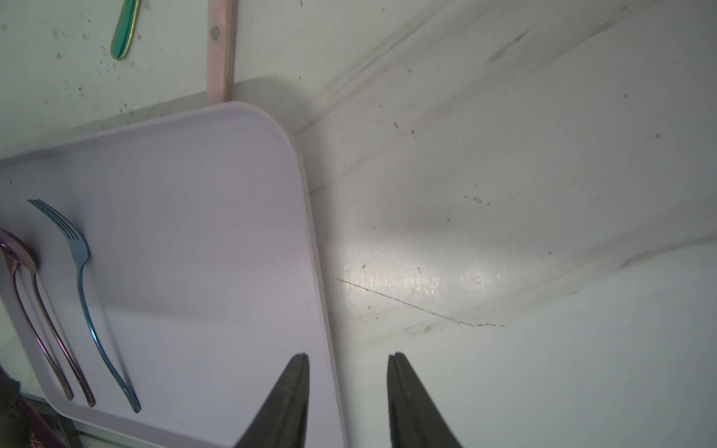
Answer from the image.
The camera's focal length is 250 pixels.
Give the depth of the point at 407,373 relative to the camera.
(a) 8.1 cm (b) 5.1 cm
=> (a)
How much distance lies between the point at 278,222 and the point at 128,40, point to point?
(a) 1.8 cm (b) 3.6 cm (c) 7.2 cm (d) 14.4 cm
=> (d)
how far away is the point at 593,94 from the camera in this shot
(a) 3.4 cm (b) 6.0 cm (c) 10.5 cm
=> (c)
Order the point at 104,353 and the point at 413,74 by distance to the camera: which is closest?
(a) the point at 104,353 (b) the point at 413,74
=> (b)
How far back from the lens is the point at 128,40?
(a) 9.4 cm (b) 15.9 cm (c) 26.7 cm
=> (b)
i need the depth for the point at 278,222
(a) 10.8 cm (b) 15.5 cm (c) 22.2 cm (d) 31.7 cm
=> (b)
